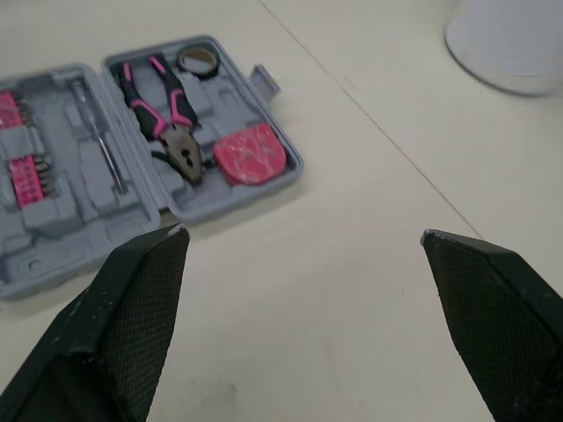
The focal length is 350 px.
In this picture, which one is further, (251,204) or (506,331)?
(251,204)

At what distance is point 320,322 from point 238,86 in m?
0.235

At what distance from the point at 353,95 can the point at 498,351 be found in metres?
0.354

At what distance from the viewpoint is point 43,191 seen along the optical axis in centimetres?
25.8

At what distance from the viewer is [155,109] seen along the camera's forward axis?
31.5 centimetres

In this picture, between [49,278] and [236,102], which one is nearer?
[49,278]

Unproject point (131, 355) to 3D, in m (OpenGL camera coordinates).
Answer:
(-0.028, -0.027, -0.063)

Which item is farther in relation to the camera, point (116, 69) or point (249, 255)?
point (116, 69)

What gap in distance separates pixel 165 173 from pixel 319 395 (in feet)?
0.669

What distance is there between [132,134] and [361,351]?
253mm

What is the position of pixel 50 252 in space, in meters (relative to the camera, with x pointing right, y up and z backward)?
(-0.165, -0.029, -0.239)

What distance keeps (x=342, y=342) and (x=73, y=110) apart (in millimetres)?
302

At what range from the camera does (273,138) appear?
1.005ft

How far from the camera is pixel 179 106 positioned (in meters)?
0.309

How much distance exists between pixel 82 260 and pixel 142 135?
0.118 m

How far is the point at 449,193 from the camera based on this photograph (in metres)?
0.337

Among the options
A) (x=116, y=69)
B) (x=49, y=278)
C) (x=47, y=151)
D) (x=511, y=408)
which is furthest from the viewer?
(x=116, y=69)

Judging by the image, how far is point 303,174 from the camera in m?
0.314

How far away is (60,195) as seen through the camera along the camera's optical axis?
0.847 feet

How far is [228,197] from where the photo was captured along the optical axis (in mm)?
279

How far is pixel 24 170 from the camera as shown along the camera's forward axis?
0.859ft

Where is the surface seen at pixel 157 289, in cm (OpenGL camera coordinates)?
(-2.8, -1.8, -7.7)

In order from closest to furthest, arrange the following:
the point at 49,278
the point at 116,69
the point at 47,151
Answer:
1. the point at 49,278
2. the point at 47,151
3. the point at 116,69
